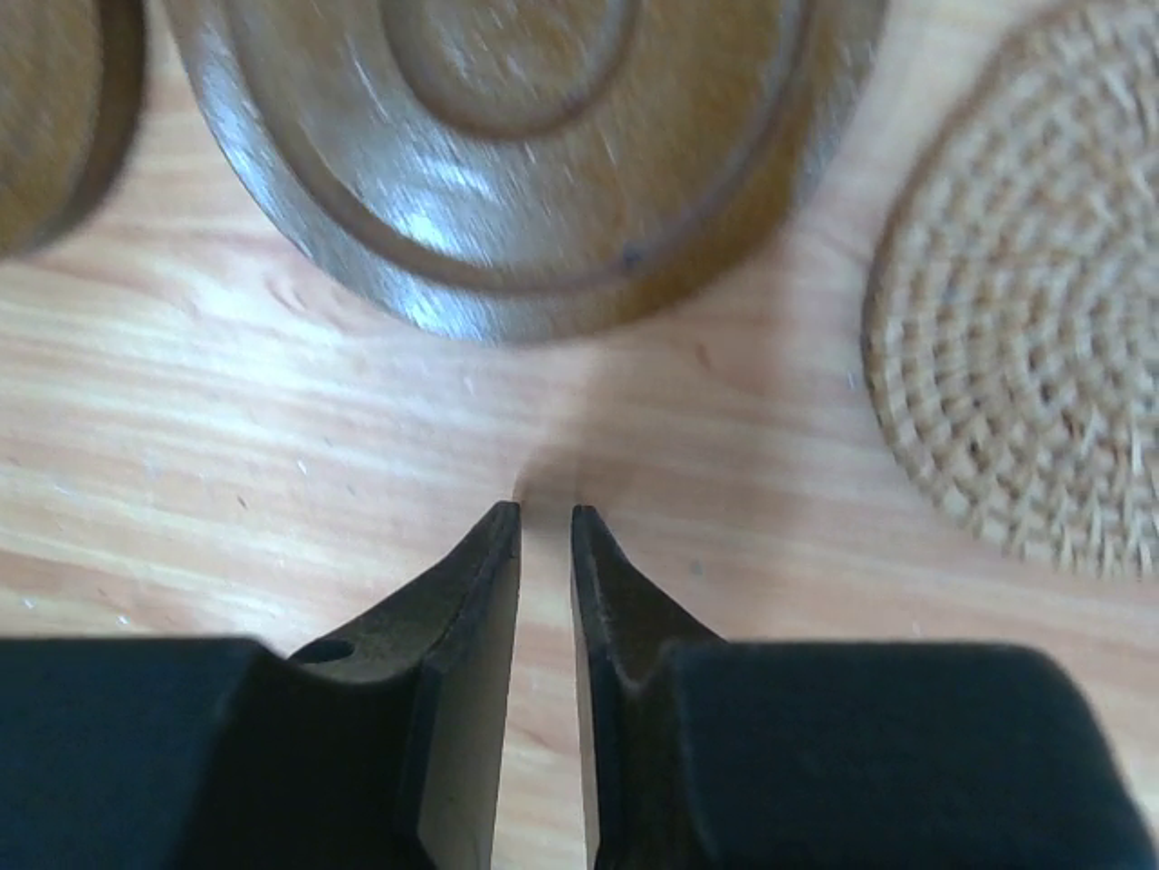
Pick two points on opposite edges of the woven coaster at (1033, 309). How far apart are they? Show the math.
Actual size ~ 8.7 cm
Edges: (1010, 37), (1010, 551)
Size in pixels = 551 - 37 = 514 px
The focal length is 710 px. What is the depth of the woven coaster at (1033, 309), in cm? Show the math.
Depth = focal length * actual size / size in pixels = 710 * 8.7 / 514 = 12.0 cm
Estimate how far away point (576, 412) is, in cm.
14.1
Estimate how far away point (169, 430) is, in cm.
16.0
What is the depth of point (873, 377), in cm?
12.5
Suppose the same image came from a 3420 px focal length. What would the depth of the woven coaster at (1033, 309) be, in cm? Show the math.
Depth = focal length * actual size / size in pixels = 3420 * 8.7 / 514 = 57.9 cm
